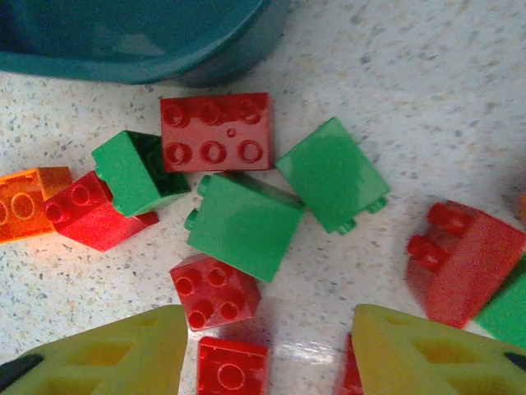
- If the aim is to nudge the small red plastic brick at column 231, row 366 so it ends up nearer the small orange plastic brick at column 25, row 206, should the gripper contact the small red plastic brick at column 231, row 366 on its left or right side from the camera's perspective?
- right
- From the camera's view, which way should the gripper move to reach the small orange plastic brick at column 25, row 206: left or right?
- left
- Scanning this photo from bottom to top, which of the small orange plastic brick at column 25, row 206 or the small red plastic brick at column 231, row 366 do you reach last?
- the small orange plastic brick
